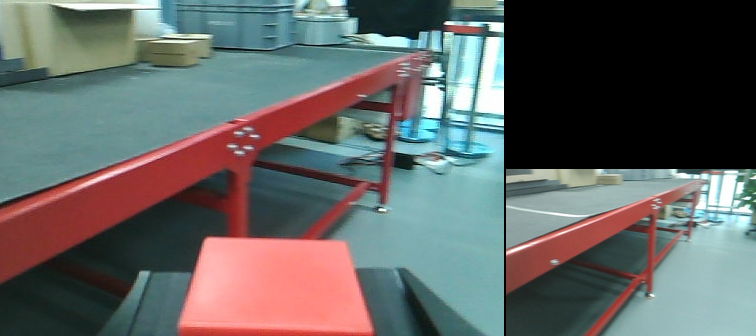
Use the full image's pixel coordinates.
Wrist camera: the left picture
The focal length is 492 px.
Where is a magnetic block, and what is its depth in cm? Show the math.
Position in the image: (277, 329)
Edges: (177, 330), (374, 330)
Apparent span = 374 - 177 = 197 px
Real span ≈ 3.4 cm
Depth = focal length · real span / apparent span = 492 · 3.4 / 197 = 8.5 cm
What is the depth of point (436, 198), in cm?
266.1
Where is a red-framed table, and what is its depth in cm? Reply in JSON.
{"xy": [98, 136], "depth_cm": 105.6}
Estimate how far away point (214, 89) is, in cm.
154.9
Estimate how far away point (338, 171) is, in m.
3.023
